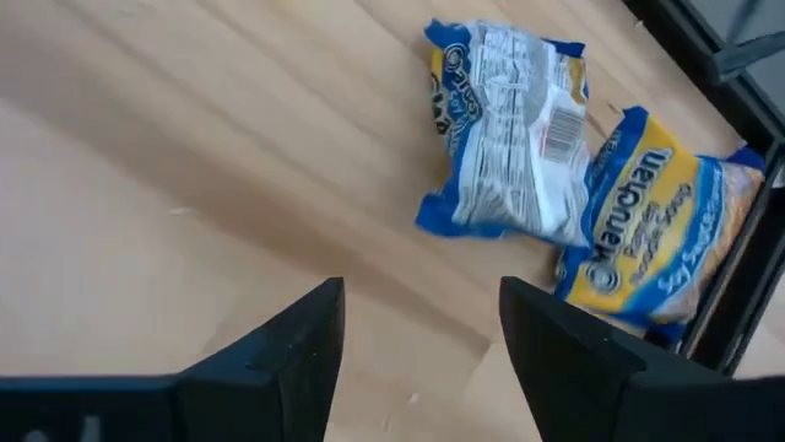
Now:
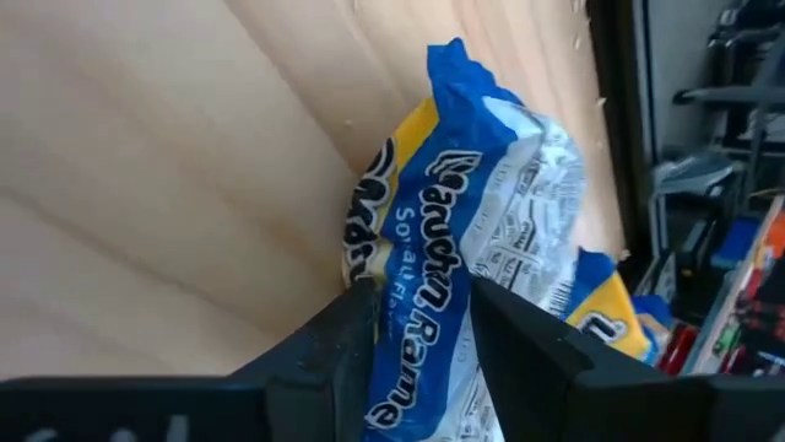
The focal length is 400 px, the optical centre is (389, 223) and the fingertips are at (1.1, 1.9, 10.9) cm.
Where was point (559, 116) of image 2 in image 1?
[587, 31]
